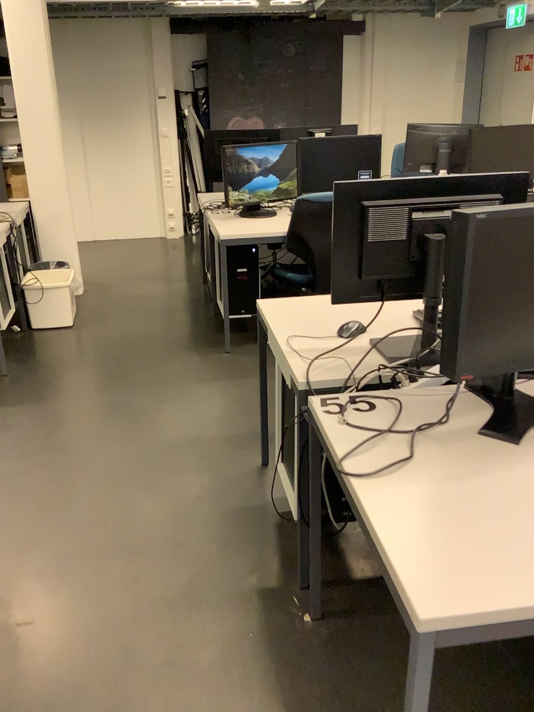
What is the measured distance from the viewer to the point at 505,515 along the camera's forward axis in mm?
1238

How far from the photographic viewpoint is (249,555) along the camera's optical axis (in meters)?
2.25

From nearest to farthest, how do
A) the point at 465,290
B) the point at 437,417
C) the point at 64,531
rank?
the point at 465,290 < the point at 437,417 < the point at 64,531

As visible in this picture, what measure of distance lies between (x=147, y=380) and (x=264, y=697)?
2168mm

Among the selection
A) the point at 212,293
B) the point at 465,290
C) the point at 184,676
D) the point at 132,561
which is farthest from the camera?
the point at 212,293

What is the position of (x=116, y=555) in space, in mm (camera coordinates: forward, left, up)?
(2255, 519, -690)

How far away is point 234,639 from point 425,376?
0.93 metres

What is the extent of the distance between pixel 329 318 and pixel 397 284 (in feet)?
1.33

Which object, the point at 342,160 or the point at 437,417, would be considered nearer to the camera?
the point at 437,417

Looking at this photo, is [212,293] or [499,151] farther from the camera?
[499,151]

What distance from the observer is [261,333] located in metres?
2.68

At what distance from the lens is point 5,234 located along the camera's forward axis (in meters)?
4.15

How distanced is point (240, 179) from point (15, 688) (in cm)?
319

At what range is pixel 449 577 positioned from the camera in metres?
1.08

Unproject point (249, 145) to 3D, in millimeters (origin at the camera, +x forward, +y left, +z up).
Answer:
(4111, 110, 1322)

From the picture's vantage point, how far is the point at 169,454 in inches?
114

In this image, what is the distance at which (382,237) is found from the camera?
188cm

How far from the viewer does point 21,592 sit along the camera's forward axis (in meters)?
2.09

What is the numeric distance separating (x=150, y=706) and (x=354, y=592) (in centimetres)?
73

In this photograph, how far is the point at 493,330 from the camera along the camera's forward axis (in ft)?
4.73

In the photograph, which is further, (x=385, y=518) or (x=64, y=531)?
(x=64, y=531)

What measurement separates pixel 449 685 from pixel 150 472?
1450 mm

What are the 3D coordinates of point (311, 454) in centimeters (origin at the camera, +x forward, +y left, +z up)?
(185, -12, -28)
